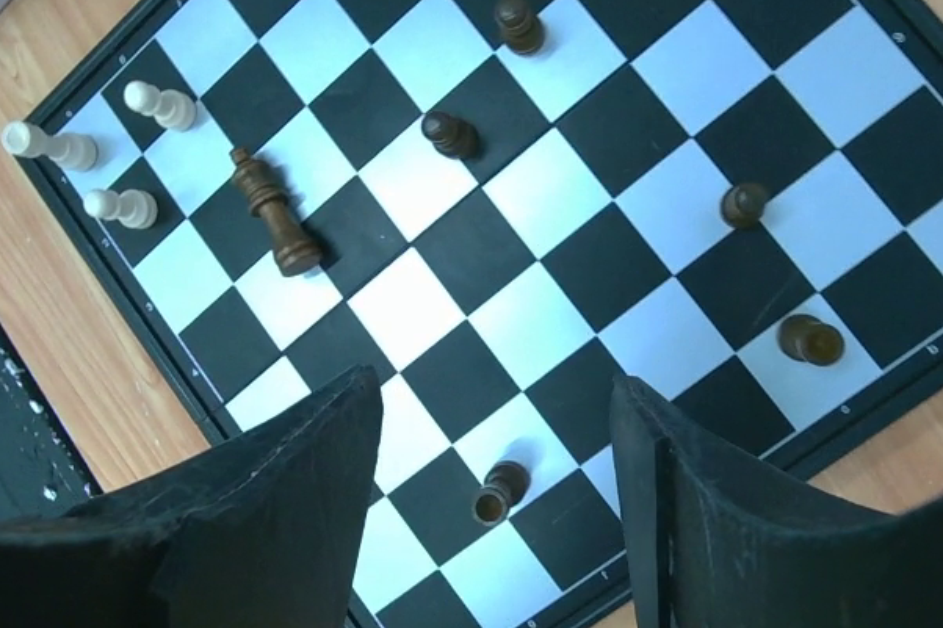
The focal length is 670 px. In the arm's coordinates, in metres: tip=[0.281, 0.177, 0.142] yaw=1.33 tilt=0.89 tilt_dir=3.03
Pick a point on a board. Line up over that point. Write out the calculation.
Board: at (538, 268)
Spot straight below the gripper: (551, 353)
Error right in the picture ≈ -0.005 m
Error up in the picture ≈ 0.032 m
Picture right, in the arm's axes = (cos(yaw), sin(yaw)) = (cos(1.33), sin(1.33)) = (0.238, 0.971)
Picture up, in the arm's axes = (-sin(yaw), cos(yaw)) = (-0.971, 0.238)
Move = error right × picture right + error up × picture up = -0.005 × (0.238, 0.971) + 0.032 × (-0.971, 0.238) = (-0.032, 0.003) m
Target = tip + move = (0.281, 0.177) + (-0.032, 0.003) = (0.249, 0.180) m
Distance to move = √((-0.032)² + 0.003²) = 0.032 m
Lined up before moving (within 0.02 m)? 0.032 ≥ 0.02, so no
